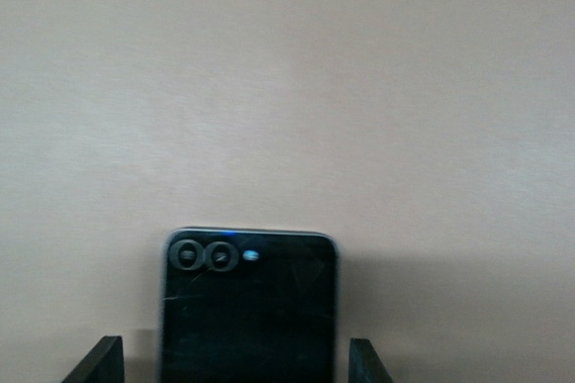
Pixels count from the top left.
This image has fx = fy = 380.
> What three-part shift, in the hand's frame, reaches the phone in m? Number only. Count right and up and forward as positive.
(0.005, 0.012, -0.011)
